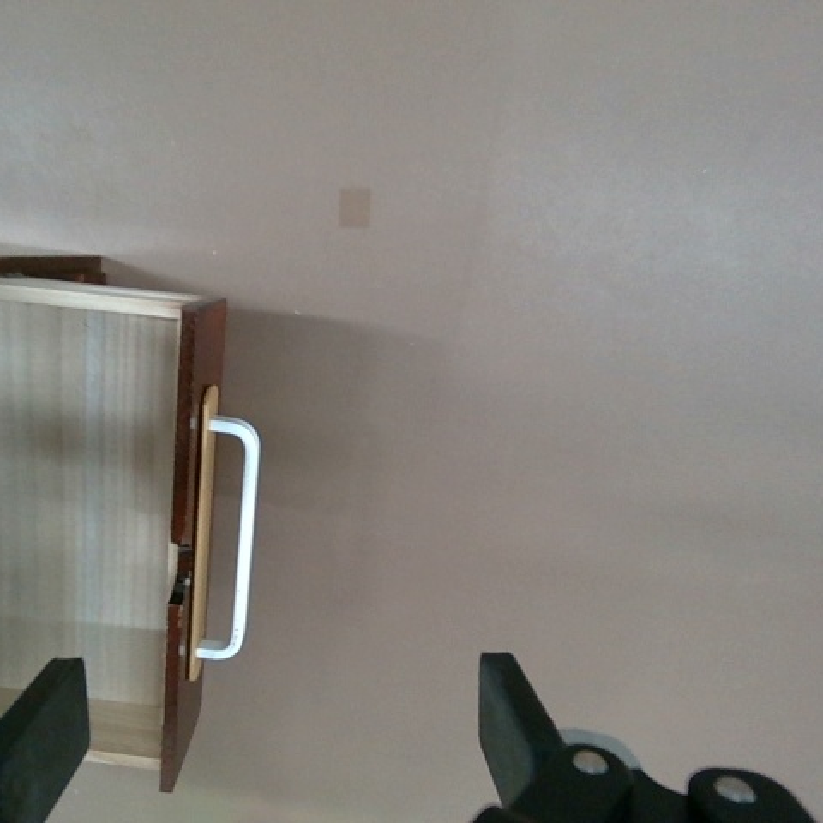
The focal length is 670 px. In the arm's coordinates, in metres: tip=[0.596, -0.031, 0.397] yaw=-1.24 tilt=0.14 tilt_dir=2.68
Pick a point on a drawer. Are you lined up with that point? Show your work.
Drawer: pixel (57, 482)
Spot straight below the gripper: (356, 358)
Offset right in the picture ≈ -0.203 m
Offset up in the picture ≈ -0.066 m
Picture right, in the arm's axes = (cos(yaw), sin(yaw)) = (cos(-1.24), sin(-1.24)) = (0.325, -0.946)
Picture up, in the arm's axes = (-sin(yaw), cos(yaw)) = (0.946, 0.325)
Move = offset right × picture right + offset up × picture up = -0.203 × (0.325, -0.946) + (-0.066) × (0.946, 0.325) = (-0.128, 0.171) m
Goal = tip + move = (0.596, -0.031) + (-0.128, 0.171) = (0.468, 0.140) m
Length of the move = √((-0.128)² + 0.171²) = 0.214 m
Lined up (within 0.02 m)? 0.214 ≥ 0.02, so no
